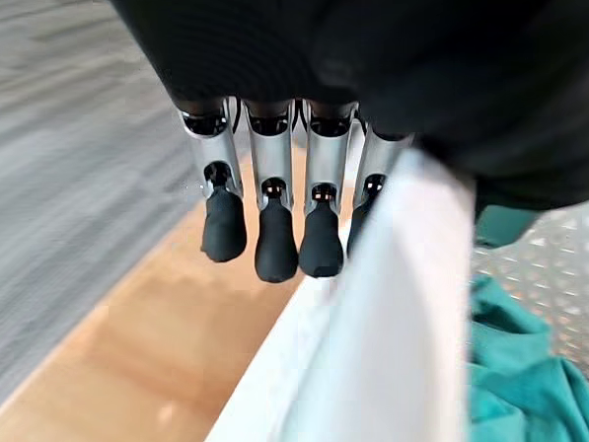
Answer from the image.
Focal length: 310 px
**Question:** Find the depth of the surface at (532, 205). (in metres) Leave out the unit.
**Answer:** 0.080

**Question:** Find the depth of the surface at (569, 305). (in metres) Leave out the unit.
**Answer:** 0.185

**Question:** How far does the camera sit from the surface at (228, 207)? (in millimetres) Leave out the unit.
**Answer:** 121

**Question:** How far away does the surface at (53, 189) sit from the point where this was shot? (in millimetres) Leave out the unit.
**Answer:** 622

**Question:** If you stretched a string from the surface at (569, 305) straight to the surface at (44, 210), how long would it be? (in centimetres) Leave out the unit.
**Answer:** 75.3

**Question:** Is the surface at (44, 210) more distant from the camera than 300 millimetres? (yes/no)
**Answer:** Yes.

